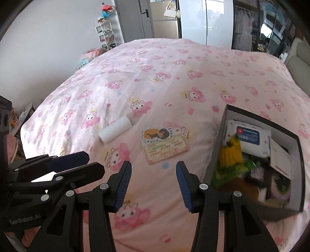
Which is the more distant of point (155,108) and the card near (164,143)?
point (155,108)
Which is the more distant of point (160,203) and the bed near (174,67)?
bed near (174,67)
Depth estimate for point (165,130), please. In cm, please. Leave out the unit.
34.3
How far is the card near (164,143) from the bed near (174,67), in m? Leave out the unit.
0.451
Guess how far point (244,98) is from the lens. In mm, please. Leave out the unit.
392
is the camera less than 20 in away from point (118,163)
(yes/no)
Yes.
